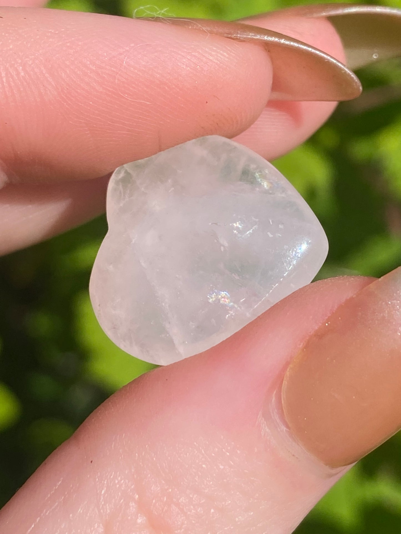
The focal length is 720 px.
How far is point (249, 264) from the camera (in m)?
0.061
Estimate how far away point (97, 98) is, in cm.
6.3
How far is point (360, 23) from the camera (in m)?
0.072
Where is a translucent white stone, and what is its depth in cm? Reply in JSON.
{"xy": [199, 248], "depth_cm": 6.2}
